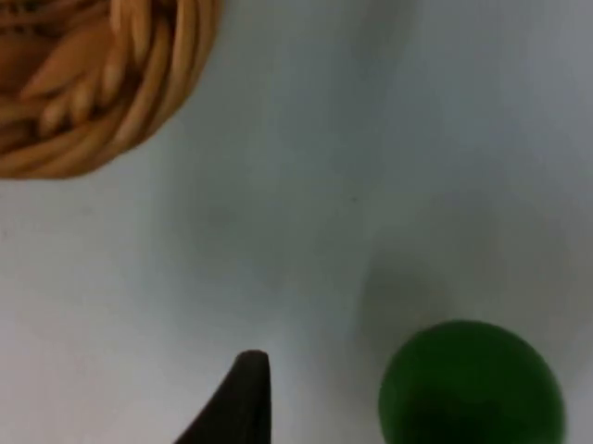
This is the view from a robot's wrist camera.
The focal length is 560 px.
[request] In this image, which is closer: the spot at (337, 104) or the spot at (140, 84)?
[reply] The spot at (140, 84)
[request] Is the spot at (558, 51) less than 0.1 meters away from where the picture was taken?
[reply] No
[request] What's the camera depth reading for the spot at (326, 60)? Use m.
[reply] ~0.156 meters
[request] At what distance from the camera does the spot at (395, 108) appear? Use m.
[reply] ~0.157 meters
